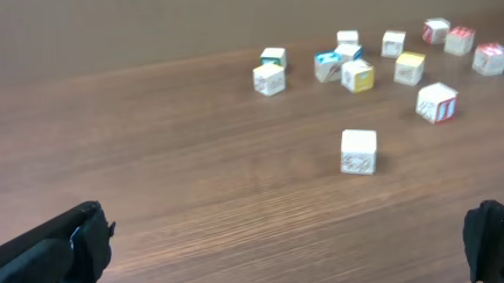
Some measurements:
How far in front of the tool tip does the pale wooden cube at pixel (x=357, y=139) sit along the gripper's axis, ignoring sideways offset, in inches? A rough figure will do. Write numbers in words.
nine inches
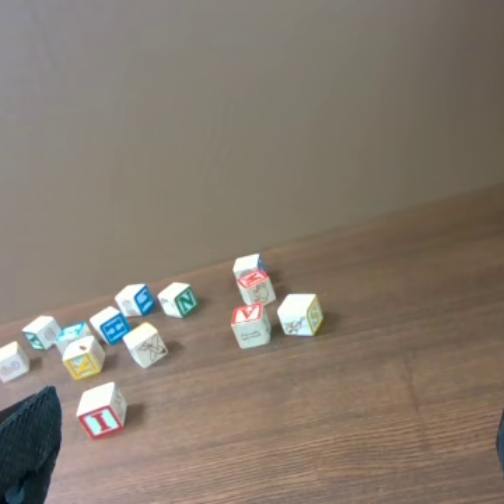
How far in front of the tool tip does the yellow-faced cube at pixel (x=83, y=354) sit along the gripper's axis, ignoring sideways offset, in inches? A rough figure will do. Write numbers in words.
twelve inches
